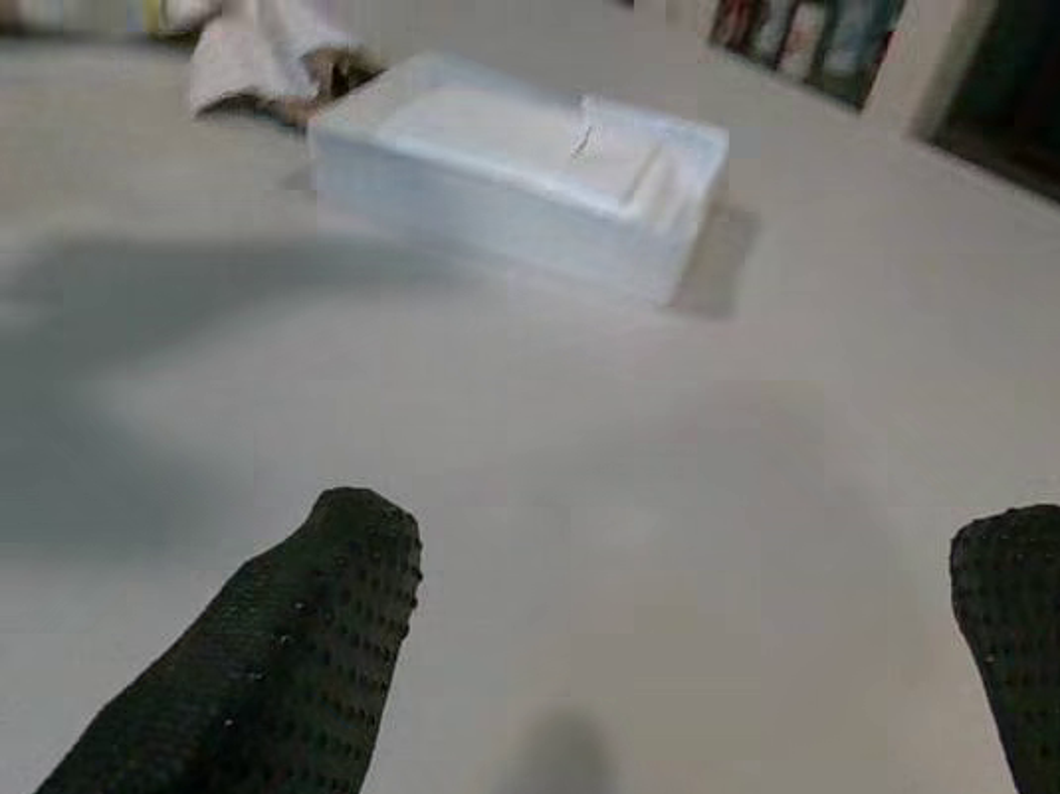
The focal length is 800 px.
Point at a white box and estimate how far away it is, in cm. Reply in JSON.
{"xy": [520, 165], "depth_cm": 30.6}
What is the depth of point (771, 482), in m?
0.25
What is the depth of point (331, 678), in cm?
7.3
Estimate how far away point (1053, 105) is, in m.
0.89
